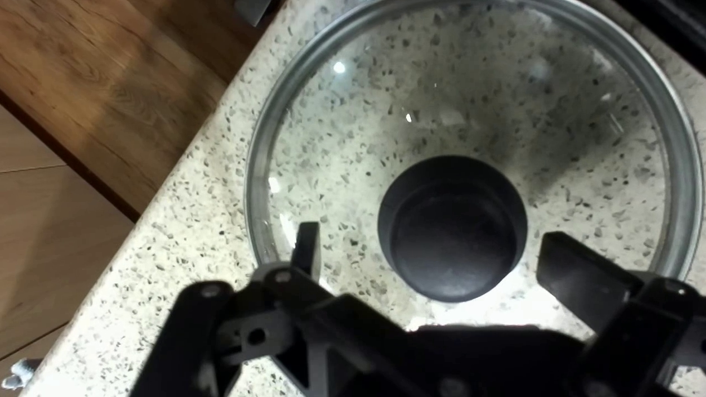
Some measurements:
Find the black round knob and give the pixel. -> (453, 243)
